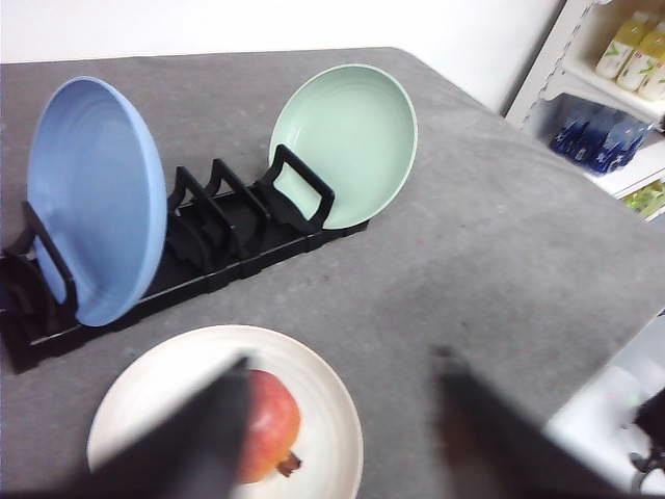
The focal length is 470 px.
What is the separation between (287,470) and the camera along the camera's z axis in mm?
372

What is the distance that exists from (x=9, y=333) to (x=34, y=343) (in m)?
0.021

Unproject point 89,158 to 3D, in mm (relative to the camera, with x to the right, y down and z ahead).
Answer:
(-227, -80, 421)

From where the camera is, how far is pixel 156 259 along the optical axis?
0.358m

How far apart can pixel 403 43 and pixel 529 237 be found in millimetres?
660

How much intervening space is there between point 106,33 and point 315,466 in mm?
701

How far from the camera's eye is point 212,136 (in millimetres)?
675

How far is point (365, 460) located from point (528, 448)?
0.359 m

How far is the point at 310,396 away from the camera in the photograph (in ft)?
1.380

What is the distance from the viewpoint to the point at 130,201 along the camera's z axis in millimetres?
383

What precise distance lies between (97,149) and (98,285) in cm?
11.9

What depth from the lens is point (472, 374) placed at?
0.498 meters

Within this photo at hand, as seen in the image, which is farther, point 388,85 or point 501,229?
point 501,229

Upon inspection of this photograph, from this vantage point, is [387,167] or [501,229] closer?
[387,167]

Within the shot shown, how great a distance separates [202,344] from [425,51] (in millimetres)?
1040

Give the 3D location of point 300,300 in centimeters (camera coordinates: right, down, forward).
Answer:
(-4.9, 5.6, 50.9)

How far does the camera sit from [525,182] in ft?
2.704

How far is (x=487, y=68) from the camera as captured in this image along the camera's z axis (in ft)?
4.683

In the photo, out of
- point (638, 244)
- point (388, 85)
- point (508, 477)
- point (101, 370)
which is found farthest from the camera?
point (638, 244)

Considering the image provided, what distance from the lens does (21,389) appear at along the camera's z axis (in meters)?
0.372

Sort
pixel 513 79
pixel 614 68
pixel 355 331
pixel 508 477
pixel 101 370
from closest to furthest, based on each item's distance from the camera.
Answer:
pixel 508 477 → pixel 101 370 → pixel 355 331 → pixel 614 68 → pixel 513 79

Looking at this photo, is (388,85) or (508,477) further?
(388,85)

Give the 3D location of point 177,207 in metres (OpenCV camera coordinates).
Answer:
(-0.186, -0.046, 0.523)
